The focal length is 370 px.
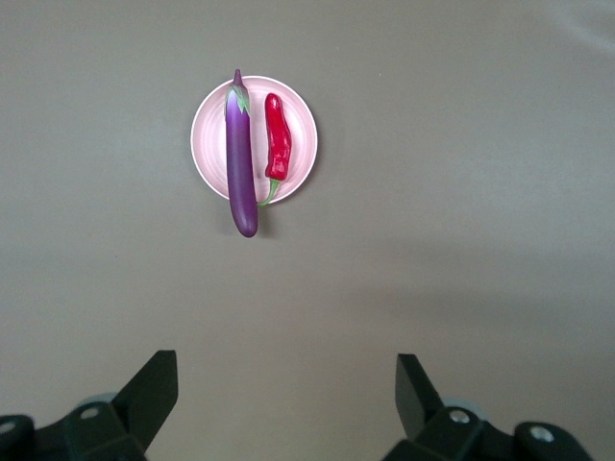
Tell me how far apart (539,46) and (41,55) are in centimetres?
79.5

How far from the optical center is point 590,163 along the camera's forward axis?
599mm

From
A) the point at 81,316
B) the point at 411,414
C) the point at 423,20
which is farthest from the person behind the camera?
the point at 81,316

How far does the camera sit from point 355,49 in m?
0.589

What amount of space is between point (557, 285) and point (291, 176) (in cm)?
48.2

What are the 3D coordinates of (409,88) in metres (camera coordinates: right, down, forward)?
(0.159, -0.233, 0.593)

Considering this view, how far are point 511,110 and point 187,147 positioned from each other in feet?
1.731

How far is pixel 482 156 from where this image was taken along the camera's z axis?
602mm

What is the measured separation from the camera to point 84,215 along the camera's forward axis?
624mm

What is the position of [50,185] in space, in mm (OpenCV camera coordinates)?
(-436, -82, 619)

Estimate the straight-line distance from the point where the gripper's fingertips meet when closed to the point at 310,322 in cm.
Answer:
48.0

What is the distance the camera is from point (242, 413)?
65.7cm

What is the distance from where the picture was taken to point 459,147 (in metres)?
0.601

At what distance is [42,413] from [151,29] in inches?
27.30

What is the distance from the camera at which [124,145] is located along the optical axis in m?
0.610

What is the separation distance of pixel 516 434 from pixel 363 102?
56.7 cm

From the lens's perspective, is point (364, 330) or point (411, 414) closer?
point (411, 414)

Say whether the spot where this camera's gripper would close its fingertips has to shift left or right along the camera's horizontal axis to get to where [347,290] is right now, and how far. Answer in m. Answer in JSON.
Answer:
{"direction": "right", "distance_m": 0.072}

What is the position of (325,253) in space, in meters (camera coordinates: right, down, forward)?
(0.025, 0.031, 0.624)

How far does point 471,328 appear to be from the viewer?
0.632 metres

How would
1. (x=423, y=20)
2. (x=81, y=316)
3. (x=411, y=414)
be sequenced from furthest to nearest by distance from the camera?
(x=81, y=316), (x=423, y=20), (x=411, y=414)

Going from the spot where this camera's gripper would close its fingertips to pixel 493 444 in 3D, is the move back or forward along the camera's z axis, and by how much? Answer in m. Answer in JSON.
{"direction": "back", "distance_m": 0.064}

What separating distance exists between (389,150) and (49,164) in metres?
0.564

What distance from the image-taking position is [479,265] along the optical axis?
620 mm

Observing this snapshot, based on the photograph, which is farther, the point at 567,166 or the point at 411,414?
the point at 567,166

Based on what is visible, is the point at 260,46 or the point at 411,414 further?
the point at 260,46

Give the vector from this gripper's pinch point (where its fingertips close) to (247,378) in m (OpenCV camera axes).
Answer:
(-0.100, 0.190, 0.485)
